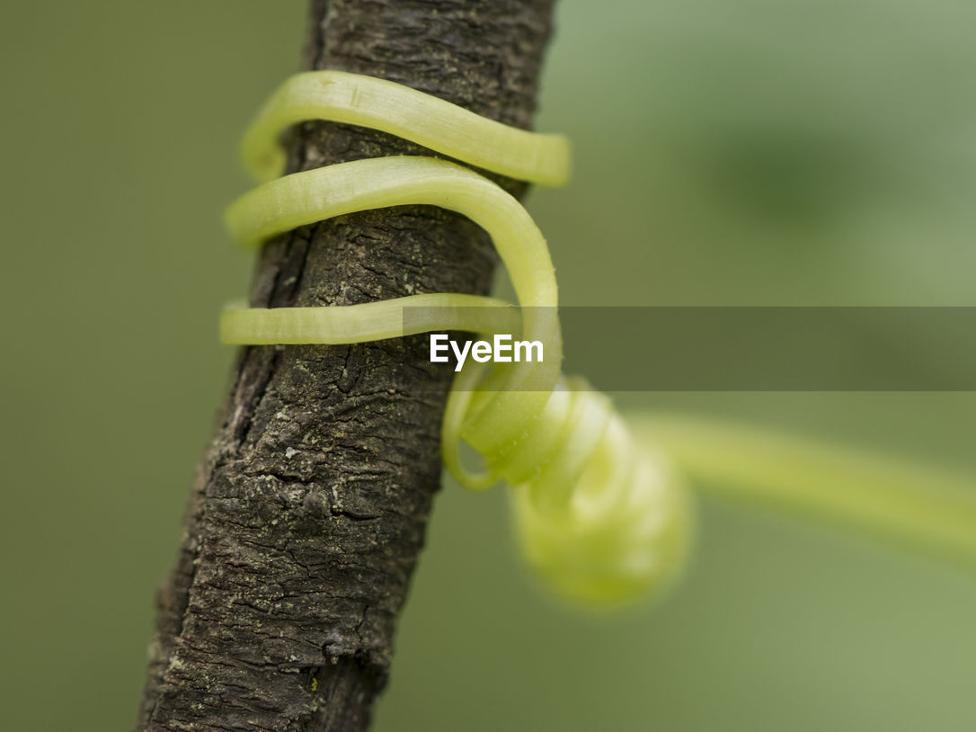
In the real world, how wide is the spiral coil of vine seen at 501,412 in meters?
0.014m

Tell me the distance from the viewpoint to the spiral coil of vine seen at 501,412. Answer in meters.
Somewhere near 0.050m.

